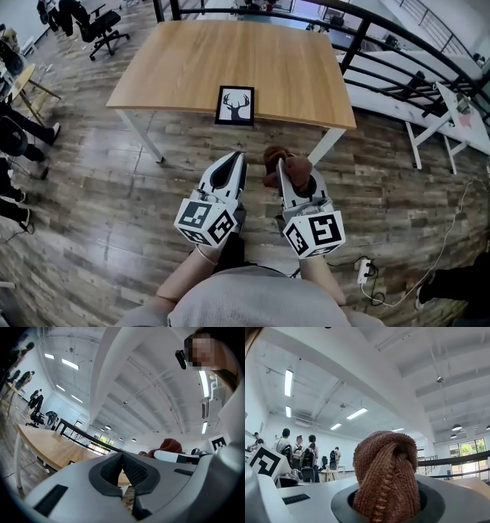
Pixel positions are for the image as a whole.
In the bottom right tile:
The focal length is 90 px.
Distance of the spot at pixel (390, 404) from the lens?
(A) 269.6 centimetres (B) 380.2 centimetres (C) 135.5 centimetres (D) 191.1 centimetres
D

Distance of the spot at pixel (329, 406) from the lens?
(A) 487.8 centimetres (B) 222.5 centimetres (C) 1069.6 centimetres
A

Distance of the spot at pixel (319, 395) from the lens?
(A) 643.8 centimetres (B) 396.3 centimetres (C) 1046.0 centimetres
B

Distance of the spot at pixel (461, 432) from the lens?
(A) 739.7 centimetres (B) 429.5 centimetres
B

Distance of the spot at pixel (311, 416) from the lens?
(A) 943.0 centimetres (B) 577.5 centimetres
B

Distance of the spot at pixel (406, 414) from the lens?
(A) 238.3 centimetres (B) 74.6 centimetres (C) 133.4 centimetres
A

